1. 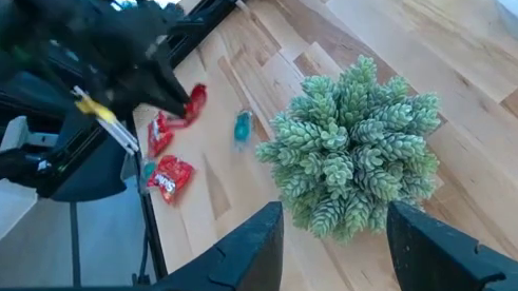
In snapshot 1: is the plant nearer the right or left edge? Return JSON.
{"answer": "right"}
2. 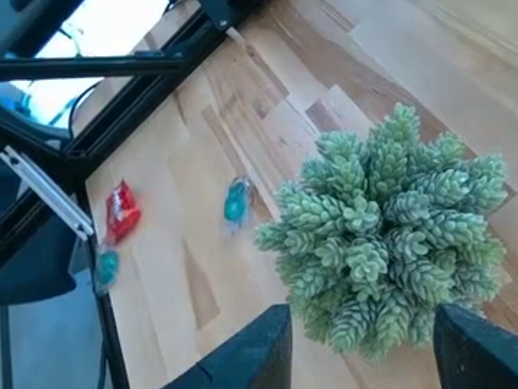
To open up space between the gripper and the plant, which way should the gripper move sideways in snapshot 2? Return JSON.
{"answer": "left"}
